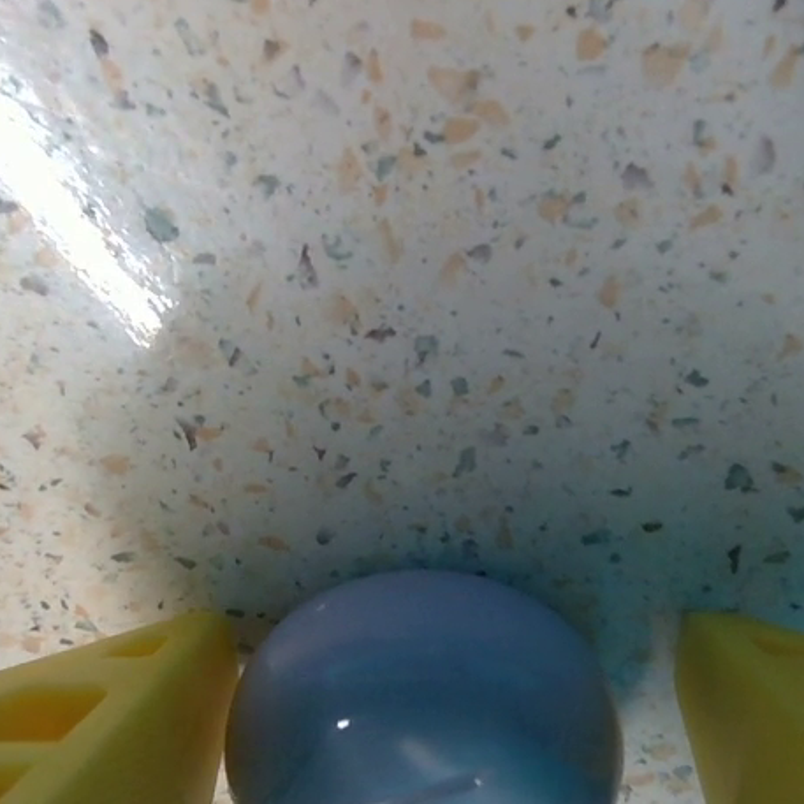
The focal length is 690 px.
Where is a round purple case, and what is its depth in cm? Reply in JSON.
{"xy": [423, 699], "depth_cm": 7.1}
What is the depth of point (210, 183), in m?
0.069
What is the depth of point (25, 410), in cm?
8.1
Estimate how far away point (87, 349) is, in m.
0.077
